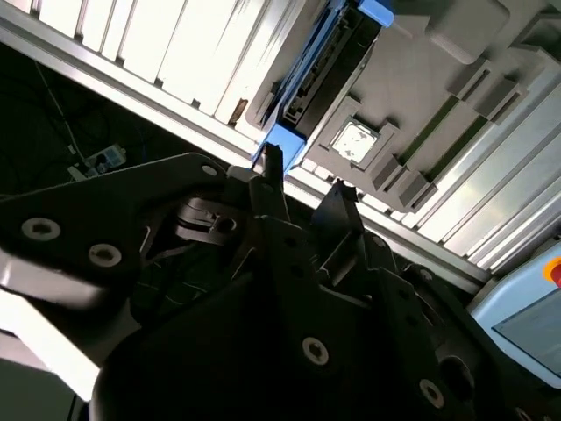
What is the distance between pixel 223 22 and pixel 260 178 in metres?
0.244

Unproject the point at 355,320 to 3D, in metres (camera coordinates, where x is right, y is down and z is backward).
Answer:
(0.019, 0.027, -0.084)

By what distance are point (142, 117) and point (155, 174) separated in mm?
289

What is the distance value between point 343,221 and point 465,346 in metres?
0.055

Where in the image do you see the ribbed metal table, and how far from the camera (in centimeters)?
(132,45), 31.8 centimeters

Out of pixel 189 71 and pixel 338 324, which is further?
pixel 189 71

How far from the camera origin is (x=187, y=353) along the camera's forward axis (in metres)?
0.062

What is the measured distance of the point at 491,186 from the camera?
14.58 inches

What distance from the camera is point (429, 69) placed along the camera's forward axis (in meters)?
0.308

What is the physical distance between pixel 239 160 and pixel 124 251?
1.009 feet

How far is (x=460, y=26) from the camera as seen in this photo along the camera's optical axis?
0.561ft

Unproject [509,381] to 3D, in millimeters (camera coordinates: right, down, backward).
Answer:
(58, 43, -86)

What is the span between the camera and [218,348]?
0.214 feet

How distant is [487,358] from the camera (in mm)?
92

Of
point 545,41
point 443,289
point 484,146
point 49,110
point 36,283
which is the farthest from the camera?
point 49,110

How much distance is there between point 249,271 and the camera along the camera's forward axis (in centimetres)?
9.0

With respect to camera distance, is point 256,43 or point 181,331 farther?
point 256,43

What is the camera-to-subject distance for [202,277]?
1.515 m
